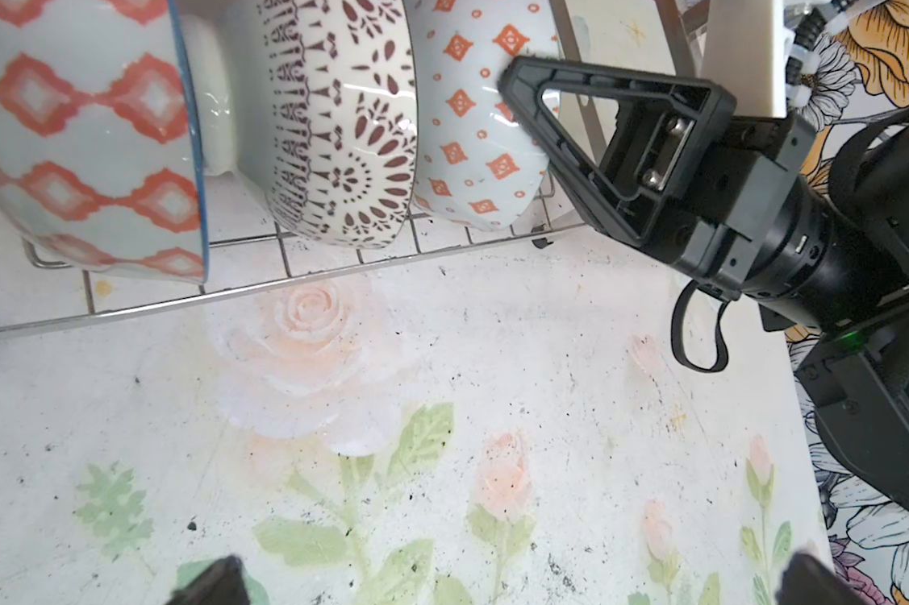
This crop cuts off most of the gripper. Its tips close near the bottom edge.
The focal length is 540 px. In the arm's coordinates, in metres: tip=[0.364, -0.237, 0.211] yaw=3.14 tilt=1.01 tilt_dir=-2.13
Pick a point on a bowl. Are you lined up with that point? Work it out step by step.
Bowl: at (65, 80)
Spot straight below the gripper: (218, 532)
Error right in the picture ~ -0.078 m
Error up in the picture ~ 0.095 m
Picture right, in the arm's axes = (cos(yaw), sin(yaw)) = (cos(3.14), sin(3.14)) = (-1.000, 0.002)
Picture up, in the arm's axes = (-sin(yaw), cos(yaw)) = (-0.002, -1.000)
Move = error right * picture right + error up * picture up = -0.078 * (-1.000, 0.002) + 0.095 * (-0.002, -1.000) = (0.078, -0.095) m
Goal = tip + move = (0.364, -0.237) + (0.078, -0.095) = (0.442, -0.332) m
Length of the move = sqrt(0.078**2 + (-0.095)**2) = 0.123 m
Lined up (within 0.02 m)? 0.123 >= 0.02, so no
